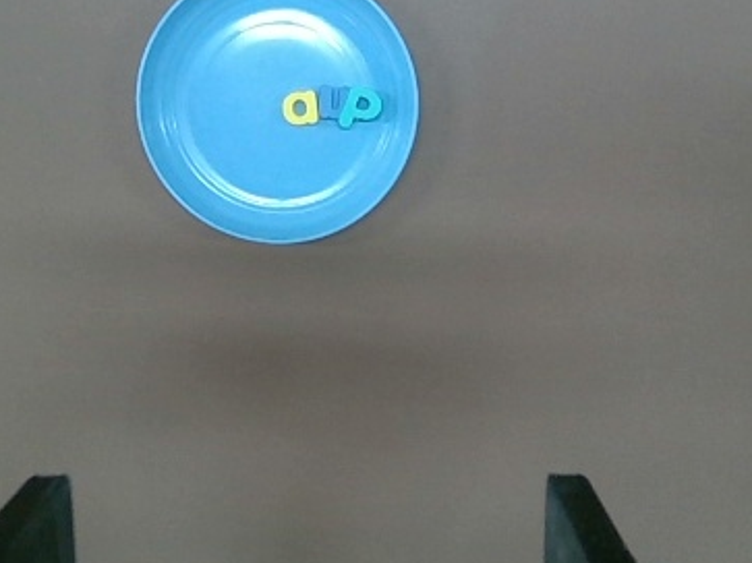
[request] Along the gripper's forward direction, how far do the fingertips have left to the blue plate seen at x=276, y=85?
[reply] About 425 millimetres
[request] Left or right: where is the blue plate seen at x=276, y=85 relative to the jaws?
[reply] Left
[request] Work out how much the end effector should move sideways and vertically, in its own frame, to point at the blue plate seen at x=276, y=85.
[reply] 52 millimetres to the left / 99 millimetres up
